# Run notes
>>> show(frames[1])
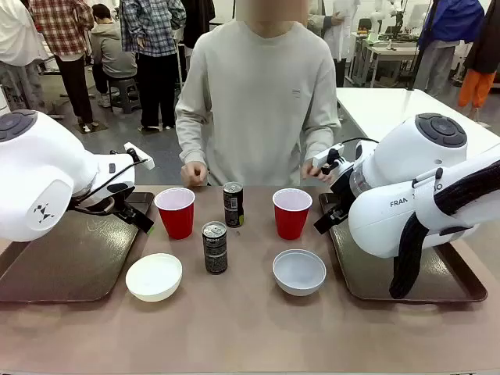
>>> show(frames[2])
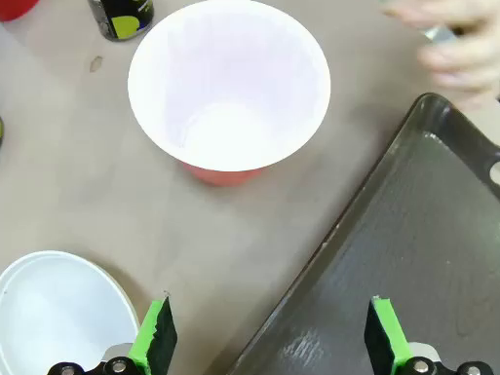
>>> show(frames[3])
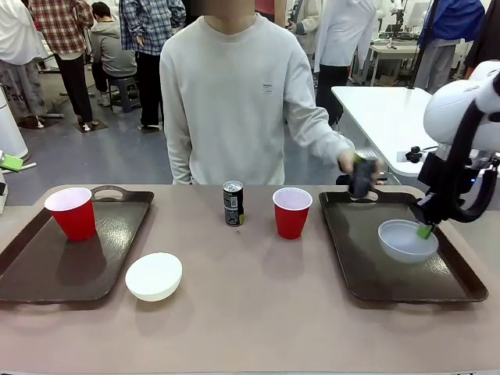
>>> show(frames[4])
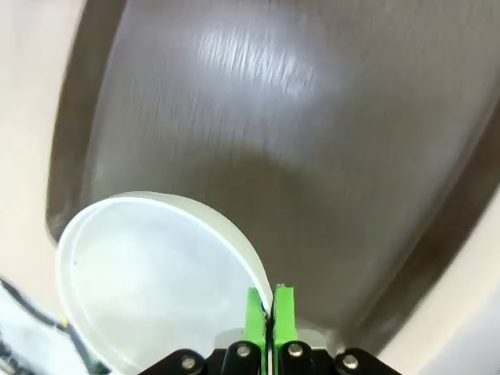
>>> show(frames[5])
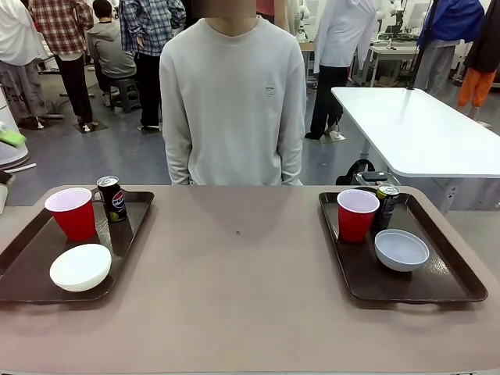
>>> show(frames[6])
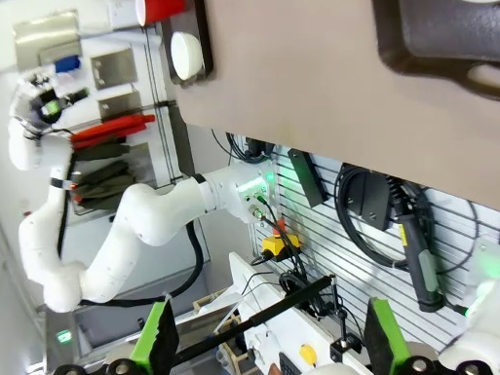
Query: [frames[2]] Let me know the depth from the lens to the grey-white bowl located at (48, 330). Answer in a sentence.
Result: Along the camera's viewing axis, the grey-white bowl located at (48, 330) is 22.1 centimetres out.
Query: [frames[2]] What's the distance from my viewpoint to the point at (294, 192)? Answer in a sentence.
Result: Along the camera's viewing axis, the point at (294, 192) is 26.3 centimetres out.
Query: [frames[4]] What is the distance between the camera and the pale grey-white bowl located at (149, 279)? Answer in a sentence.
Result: The camera sees the pale grey-white bowl located at (149, 279) at a depth of 16.9 centimetres.
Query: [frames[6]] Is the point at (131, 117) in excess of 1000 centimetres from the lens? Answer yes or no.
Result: No
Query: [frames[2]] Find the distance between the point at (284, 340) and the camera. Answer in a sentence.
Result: Seen from the camera, the point at (284, 340) lies at a depth of 23.3 centimetres.
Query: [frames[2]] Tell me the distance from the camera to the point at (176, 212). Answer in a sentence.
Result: The point at (176, 212) appears at a camera distance of 25.1 centimetres.
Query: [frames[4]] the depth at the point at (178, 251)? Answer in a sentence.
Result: The point at (178, 251) appears at a camera distance of 16.3 centimetres.
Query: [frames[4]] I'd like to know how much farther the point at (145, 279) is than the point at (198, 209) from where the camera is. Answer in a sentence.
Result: Measured from the camera, the point at (145, 279) sits behind the point at (198, 209) by 3.2 centimetres.
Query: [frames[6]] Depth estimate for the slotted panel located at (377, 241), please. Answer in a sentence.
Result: Looking through the camera, the slotted panel located at (377, 241) is about 67.2 centimetres away.
